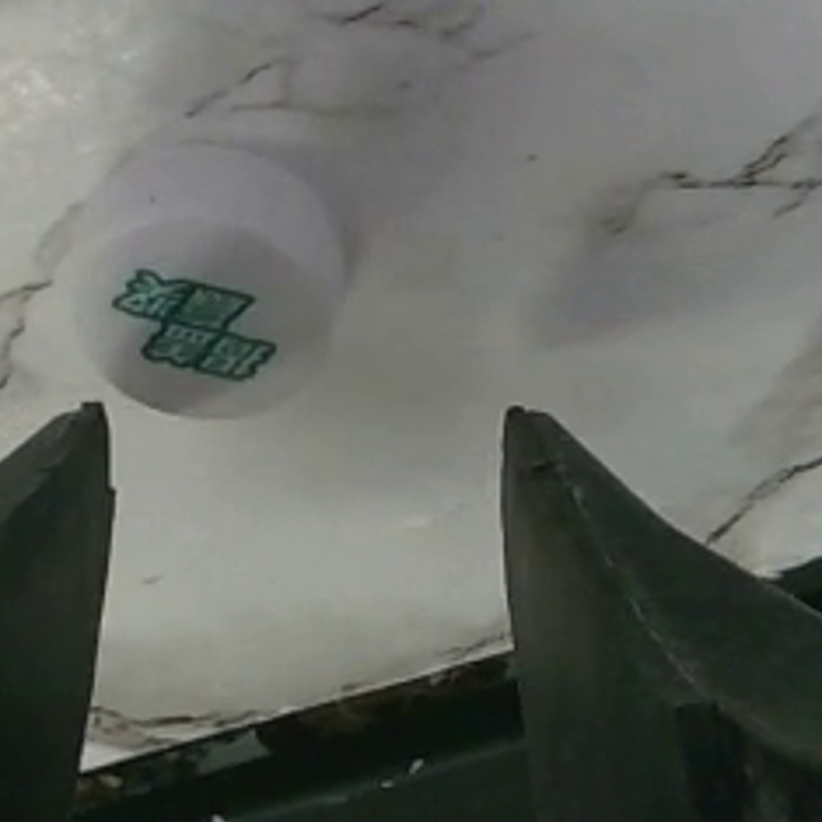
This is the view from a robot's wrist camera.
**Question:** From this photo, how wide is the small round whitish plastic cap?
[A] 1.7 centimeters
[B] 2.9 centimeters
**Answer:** B

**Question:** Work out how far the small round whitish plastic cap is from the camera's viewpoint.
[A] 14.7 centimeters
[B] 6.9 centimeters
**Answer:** A

